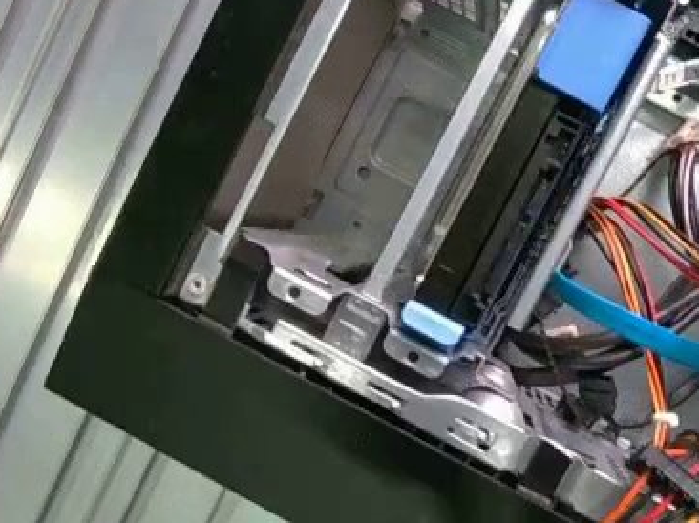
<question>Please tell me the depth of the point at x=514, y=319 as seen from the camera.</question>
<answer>About 21 cm.</answer>
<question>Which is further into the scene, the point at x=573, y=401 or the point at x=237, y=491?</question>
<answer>The point at x=573, y=401.</answer>
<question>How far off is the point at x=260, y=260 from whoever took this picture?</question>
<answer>About 20 cm.</answer>
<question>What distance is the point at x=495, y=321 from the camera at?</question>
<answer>About 21 cm.</answer>
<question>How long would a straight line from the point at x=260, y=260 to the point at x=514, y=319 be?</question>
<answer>About 7 cm.</answer>
